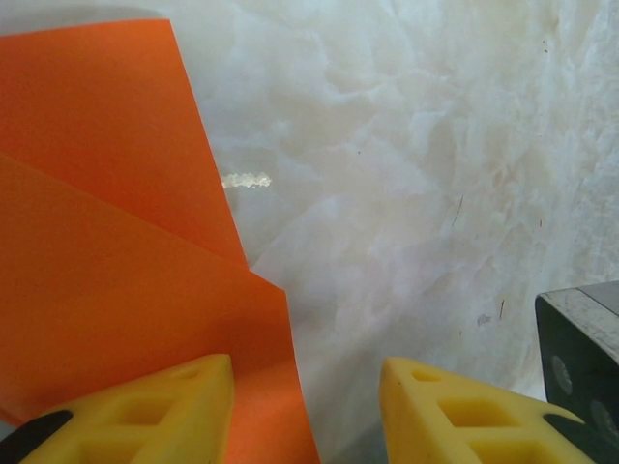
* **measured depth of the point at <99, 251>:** 0.071 metres
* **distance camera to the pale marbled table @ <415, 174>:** 0.133 metres
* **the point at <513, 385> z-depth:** 0.221 metres
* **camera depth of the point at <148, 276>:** 0.078 metres
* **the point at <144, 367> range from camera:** 0.080 metres
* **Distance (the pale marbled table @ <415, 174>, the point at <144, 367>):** 0.103 metres
